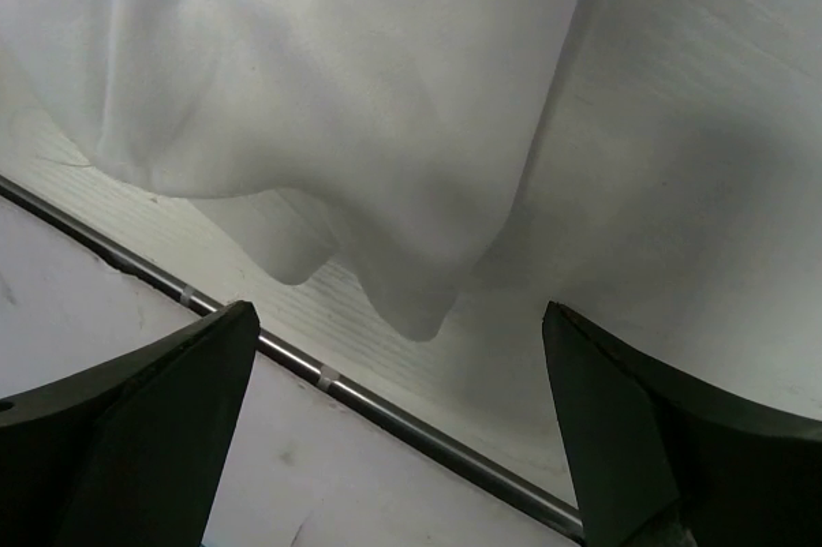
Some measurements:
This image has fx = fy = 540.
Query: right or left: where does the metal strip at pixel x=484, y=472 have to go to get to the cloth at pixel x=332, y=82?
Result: left
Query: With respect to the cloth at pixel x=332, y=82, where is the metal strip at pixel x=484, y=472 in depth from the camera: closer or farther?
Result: farther
